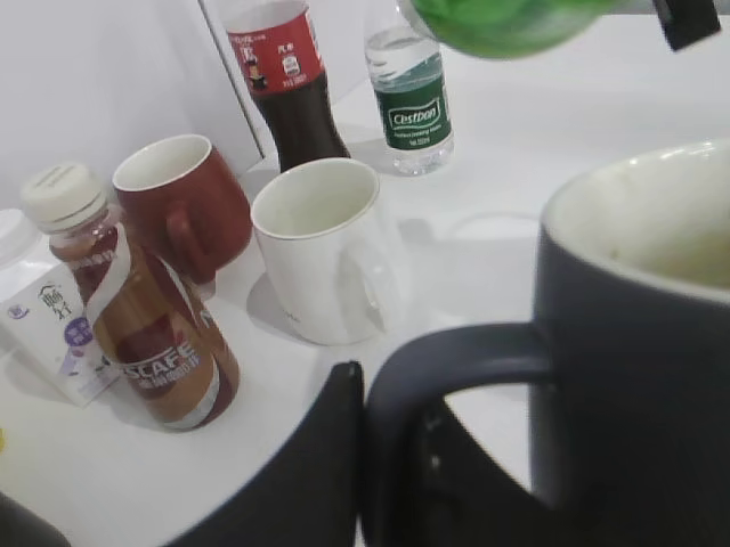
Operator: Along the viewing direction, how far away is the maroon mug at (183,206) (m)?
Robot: The depth is 0.408 m.
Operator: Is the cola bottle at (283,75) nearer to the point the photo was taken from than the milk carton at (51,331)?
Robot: nope
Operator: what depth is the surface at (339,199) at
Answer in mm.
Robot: The surface at (339,199) sits about 369 mm away.
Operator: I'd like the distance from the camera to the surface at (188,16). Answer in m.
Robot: 0.496 m from the camera.
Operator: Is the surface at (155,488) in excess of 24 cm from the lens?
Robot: yep
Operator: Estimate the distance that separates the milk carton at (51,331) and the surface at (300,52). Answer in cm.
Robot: Around 24.5 cm.
